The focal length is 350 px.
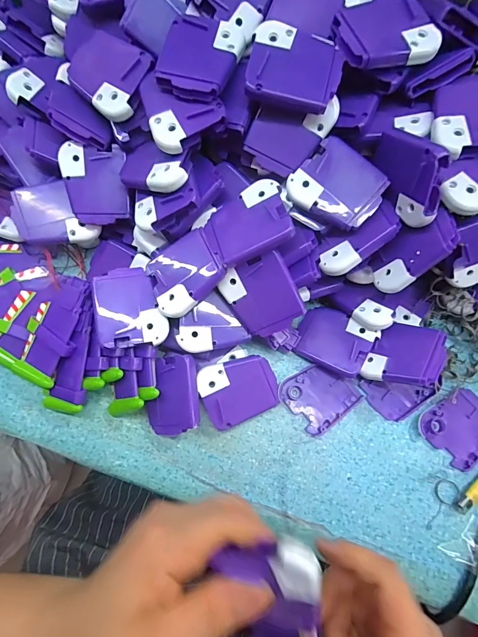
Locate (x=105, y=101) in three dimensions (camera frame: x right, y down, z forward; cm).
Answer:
(-9.5, -15.5, 25.2)

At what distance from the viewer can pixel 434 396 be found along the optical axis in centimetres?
30.2

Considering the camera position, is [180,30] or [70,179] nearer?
[180,30]

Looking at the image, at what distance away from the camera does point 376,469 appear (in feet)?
0.955

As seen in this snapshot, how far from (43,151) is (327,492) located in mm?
352

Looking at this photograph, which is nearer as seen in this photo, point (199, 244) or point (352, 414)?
point (199, 244)

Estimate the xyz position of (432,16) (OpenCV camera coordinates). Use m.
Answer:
(0.127, -0.199, 0.232)

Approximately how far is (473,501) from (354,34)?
345 mm

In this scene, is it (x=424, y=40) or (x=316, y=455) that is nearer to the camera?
(x=424, y=40)

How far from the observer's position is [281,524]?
277 millimetres

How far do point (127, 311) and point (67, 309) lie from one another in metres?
0.054

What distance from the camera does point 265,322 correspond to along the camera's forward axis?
0.889ft

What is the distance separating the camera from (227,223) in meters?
0.260

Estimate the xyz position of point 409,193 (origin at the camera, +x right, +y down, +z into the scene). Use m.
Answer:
(0.113, -0.083, 0.235)

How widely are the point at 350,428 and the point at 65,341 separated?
244mm

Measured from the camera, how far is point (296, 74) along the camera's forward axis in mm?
233

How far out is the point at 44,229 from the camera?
28.9 centimetres

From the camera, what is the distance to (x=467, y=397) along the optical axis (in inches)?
12.06

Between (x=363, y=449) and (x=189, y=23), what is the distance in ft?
1.135

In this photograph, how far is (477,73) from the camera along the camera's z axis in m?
0.247

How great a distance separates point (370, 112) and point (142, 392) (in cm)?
26.6
